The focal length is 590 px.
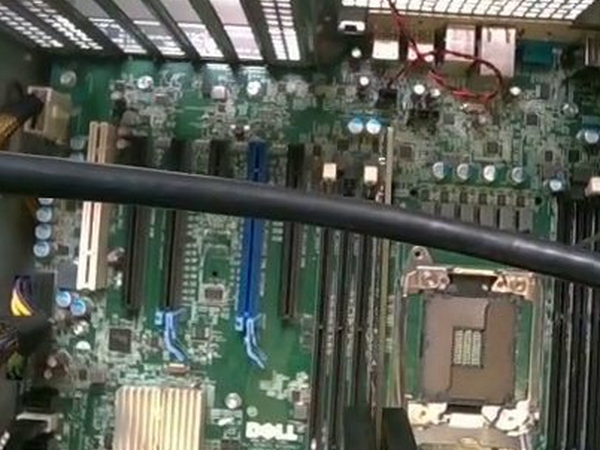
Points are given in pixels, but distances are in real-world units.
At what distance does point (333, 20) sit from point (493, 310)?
17.1cm

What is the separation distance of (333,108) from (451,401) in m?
0.17

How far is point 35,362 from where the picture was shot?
0.30 meters

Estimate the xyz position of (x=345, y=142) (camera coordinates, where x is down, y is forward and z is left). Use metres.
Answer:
(-0.045, 0.313, -0.025)

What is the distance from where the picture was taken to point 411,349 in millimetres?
308

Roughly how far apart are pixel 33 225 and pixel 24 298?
5.1cm

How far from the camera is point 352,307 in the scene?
310 millimetres

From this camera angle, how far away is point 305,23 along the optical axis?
248 millimetres

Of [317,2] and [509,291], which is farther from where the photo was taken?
[509,291]

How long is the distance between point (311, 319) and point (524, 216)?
0.408 ft

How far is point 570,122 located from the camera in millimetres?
307

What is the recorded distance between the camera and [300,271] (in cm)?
31.3

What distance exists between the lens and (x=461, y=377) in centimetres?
30.6

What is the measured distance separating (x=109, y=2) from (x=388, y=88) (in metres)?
0.14

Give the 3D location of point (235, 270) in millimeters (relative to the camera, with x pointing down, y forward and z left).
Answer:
(24, 315, 34)

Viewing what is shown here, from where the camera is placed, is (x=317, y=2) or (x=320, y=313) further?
(x=320, y=313)

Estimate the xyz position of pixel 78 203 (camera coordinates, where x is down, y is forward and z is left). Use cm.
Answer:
(-1.2, 31.9, 11.8)

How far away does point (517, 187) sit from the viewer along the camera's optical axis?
1.009ft

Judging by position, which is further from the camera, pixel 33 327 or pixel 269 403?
pixel 269 403

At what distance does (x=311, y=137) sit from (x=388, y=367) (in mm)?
128

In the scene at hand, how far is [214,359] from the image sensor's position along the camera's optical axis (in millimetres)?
314
